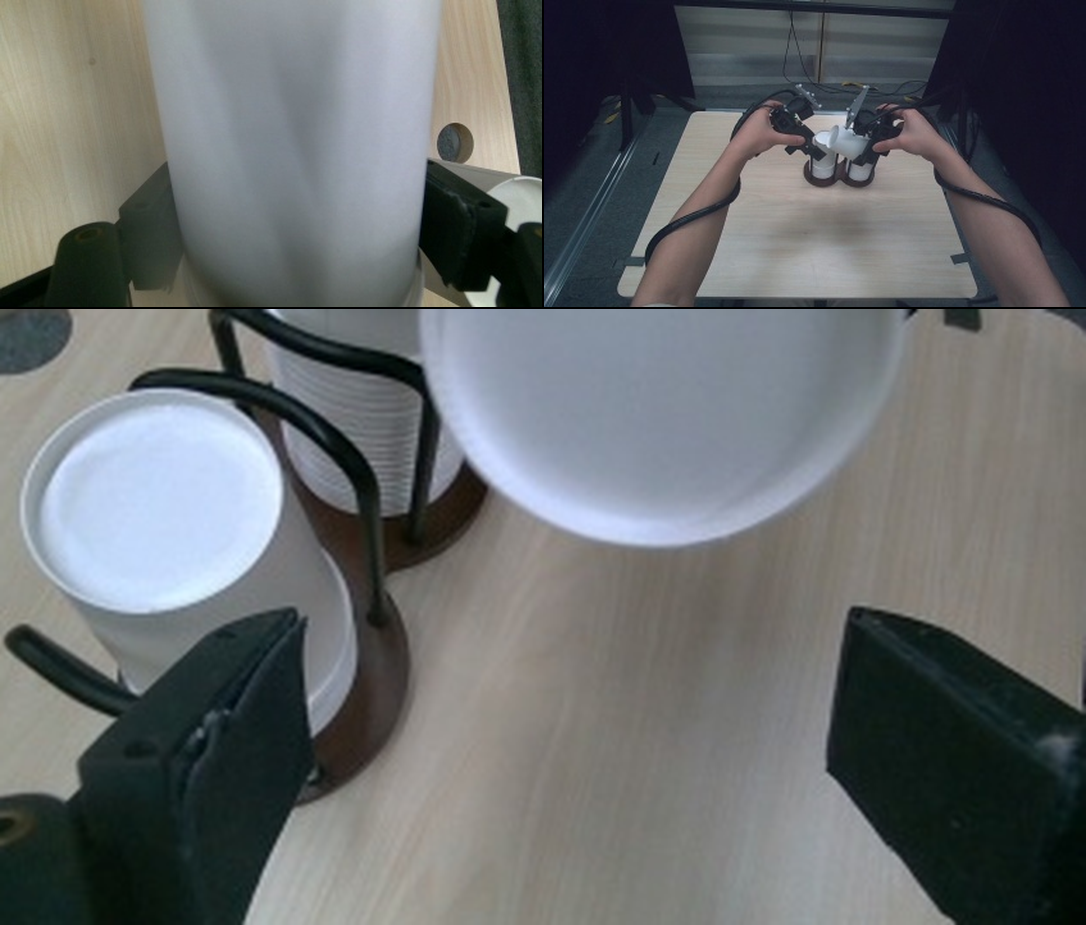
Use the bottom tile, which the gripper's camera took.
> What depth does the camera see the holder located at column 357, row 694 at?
around 28.4 cm
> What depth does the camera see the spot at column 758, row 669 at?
around 33.4 cm
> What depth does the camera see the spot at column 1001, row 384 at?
around 42.1 cm
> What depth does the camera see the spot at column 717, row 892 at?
around 29.9 cm
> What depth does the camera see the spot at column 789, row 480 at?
around 9.5 cm
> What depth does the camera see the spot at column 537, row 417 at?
around 9.6 cm
